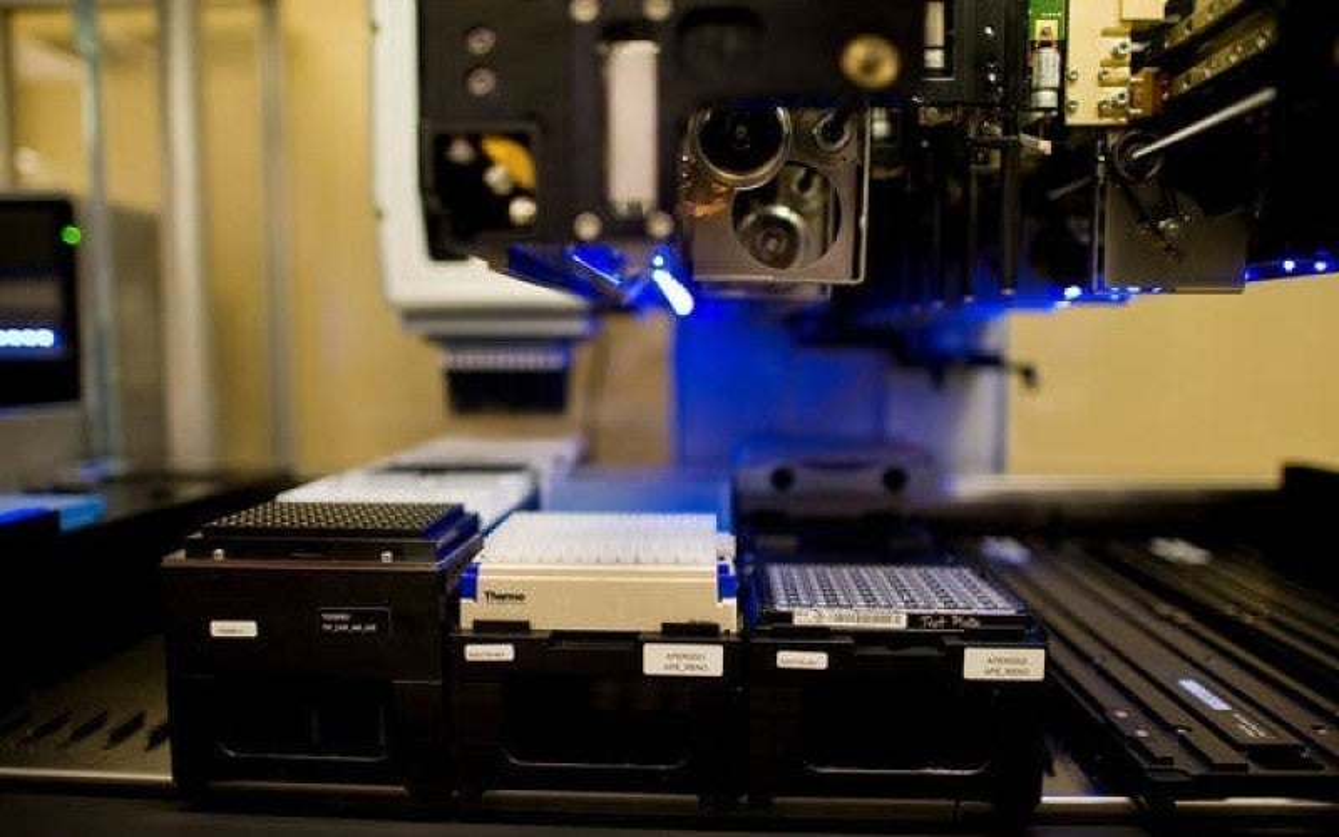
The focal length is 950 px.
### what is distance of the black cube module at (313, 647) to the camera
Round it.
The black cube module at (313, 647) sits about 0.43 m away.

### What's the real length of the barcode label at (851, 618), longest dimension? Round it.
My estimate is 0.05 m.

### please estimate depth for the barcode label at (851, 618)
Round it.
That's 0.43 m.

